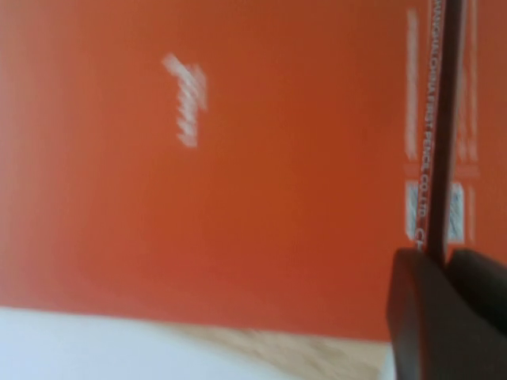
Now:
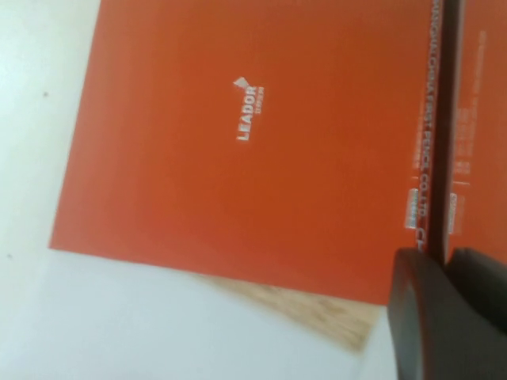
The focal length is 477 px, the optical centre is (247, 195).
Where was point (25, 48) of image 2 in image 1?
out of view
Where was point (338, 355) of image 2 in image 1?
out of view
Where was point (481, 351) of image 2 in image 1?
on the gripper
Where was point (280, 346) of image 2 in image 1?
out of view
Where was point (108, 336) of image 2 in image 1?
out of view
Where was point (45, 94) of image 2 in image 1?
out of view
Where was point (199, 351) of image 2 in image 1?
out of view
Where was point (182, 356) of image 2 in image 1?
out of view
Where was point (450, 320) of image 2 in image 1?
on the gripper
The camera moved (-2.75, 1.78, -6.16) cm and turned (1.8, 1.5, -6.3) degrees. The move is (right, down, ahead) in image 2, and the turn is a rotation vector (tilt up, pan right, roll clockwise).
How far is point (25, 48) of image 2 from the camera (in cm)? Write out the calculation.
Same point in image 1: out of view, so can't triangulate
Depth: about 37.0 cm
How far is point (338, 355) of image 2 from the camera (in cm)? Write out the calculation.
Same point in image 1: out of view, so can't triangulate
Depth: about 28.8 cm
